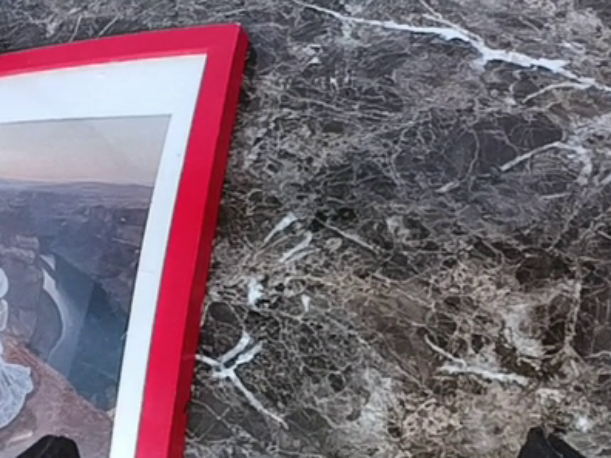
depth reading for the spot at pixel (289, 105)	33.3 centimeters
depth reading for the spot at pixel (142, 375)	28.8 centimeters
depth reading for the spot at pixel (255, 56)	35.0 centimeters
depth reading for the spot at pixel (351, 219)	30.2 centimeters
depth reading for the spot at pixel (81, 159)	34.5 centimeters
